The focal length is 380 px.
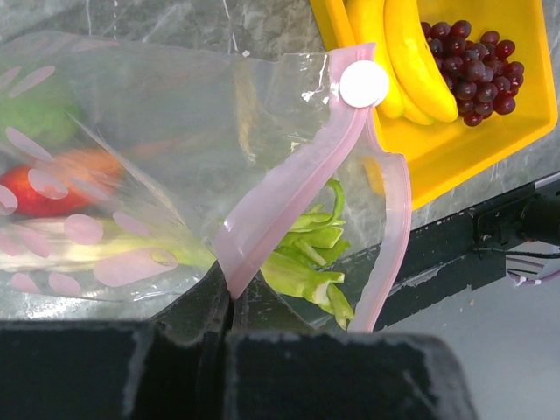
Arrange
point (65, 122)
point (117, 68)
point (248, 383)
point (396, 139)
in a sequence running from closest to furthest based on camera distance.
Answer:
point (248, 383) → point (65, 122) → point (117, 68) → point (396, 139)

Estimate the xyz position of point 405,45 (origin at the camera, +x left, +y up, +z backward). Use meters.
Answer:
(-0.121, 0.159, -0.373)

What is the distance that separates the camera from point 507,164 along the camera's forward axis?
0.545 m

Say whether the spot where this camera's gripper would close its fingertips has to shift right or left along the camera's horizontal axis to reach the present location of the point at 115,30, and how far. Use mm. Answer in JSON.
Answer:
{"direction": "left", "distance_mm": 135}

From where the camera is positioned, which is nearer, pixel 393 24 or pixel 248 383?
pixel 248 383

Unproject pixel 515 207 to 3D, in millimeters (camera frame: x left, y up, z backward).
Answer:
(-328, 3, -545)

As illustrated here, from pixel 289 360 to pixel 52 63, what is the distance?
0.377m

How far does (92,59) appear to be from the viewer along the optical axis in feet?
1.082

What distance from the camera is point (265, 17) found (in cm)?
38.3

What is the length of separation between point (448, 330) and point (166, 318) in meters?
0.568

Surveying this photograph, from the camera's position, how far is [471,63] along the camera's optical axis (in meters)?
0.406

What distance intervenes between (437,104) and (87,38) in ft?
1.142

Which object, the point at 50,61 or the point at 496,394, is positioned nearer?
the point at 50,61

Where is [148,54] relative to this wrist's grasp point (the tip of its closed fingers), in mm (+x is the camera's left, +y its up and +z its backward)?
(108, 165, -199)

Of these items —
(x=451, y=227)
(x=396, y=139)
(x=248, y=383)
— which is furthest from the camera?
(x=451, y=227)

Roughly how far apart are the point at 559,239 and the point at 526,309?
16.0 cm

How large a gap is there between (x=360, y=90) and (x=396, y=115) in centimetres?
30.7

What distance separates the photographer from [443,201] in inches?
20.22

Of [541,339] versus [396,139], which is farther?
[541,339]

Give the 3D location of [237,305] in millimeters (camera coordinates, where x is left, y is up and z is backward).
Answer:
(10, -23, -91)

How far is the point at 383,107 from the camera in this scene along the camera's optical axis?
1.308 ft

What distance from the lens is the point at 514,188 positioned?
0.559 m

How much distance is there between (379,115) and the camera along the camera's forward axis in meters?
0.449

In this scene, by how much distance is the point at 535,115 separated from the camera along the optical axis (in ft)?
1.568

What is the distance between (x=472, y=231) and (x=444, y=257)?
0.056 m

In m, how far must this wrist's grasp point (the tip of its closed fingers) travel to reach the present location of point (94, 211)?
0.215

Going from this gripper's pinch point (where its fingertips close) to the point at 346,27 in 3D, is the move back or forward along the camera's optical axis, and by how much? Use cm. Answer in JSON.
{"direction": "forward", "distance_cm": 20.3}
